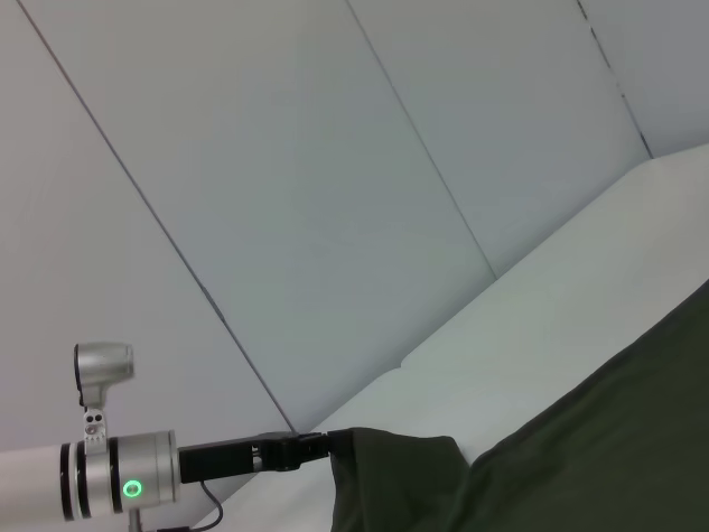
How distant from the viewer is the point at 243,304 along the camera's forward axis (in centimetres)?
87.4

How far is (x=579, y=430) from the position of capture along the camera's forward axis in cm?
53.7

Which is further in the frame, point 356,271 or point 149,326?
point 356,271

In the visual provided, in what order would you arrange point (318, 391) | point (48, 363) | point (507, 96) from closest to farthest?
point (48, 363)
point (318, 391)
point (507, 96)

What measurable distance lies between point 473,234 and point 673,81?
15.53 inches

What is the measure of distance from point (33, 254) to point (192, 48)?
314 millimetres

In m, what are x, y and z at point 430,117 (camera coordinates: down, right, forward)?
(-0.219, 0.112, 0.998)

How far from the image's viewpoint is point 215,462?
0.561 metres

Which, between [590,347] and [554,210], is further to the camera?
[554,210]

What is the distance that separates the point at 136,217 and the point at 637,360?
1.886 feet

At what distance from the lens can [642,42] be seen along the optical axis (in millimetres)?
1057

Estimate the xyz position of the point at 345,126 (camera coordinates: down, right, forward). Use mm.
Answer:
(-194, -12, 941)

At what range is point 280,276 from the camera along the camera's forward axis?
0.896 m

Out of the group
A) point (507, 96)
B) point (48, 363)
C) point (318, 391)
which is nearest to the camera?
point (48, 363)

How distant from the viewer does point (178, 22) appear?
0.850m

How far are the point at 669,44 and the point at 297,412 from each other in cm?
77.3

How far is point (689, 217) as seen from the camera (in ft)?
2.690

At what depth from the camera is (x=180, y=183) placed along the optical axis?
84.5 centimetres

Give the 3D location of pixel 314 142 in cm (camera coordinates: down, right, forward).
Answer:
(-16.7, -5.5, 92.1)

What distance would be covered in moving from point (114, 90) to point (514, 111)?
1.926 feet

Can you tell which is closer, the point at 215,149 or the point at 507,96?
the point at 215,149

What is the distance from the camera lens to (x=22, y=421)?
763 mm

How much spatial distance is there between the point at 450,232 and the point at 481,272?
80mm
